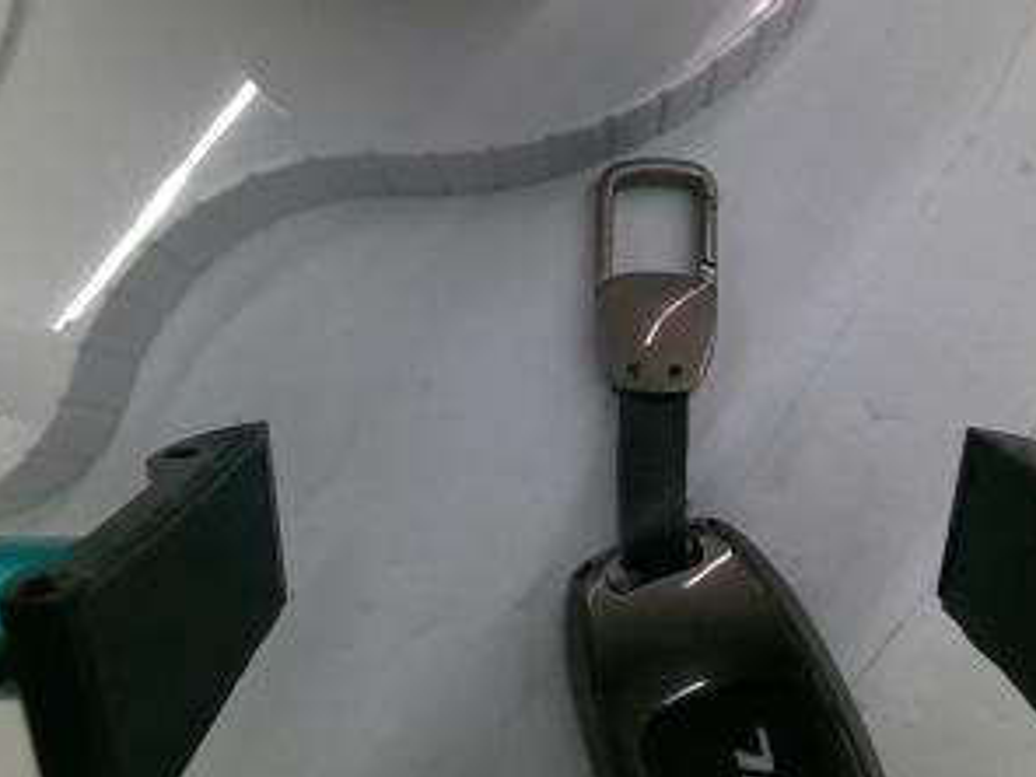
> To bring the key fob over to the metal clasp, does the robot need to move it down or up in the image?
up
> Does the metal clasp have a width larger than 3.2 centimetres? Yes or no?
no
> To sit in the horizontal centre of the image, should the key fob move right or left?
left
